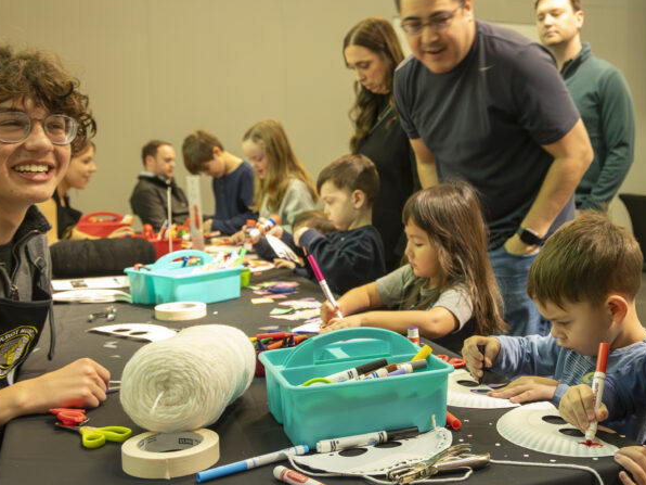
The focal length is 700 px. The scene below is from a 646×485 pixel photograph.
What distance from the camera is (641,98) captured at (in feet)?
21.6

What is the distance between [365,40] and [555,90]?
0.76 meters

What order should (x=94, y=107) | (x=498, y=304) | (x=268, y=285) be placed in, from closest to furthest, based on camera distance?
(x=498, y=304) → (x=268, y=285) → (x=94, y=107)

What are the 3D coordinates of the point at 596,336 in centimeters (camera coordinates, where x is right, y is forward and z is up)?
(46, 113, -16)

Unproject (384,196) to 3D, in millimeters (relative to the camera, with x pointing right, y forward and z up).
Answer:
(228, 2552, 167)

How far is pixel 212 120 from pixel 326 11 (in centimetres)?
129

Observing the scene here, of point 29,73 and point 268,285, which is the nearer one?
point 29,73

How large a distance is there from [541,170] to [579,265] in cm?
101

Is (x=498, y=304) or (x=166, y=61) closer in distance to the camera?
(x=498, y=304)

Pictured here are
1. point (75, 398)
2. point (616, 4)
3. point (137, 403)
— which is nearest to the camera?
point (137, 403)

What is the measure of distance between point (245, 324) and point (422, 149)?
3.26 feet

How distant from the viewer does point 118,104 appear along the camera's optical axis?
206 inches

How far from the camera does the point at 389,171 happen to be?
2531 mm

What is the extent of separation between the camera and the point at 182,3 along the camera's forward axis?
17.4 feet

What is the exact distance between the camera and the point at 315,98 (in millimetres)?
5733

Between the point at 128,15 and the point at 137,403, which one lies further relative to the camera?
the point at 128,15

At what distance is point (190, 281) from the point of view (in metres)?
1.86

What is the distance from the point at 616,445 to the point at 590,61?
2.64m

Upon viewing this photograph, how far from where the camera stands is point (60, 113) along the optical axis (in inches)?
48.8

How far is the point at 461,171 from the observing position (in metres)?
2.13

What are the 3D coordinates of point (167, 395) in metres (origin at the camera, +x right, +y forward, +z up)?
(-0.19, 0.89, -0.19)

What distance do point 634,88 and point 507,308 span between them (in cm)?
542

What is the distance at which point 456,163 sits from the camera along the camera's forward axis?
83.4 inches
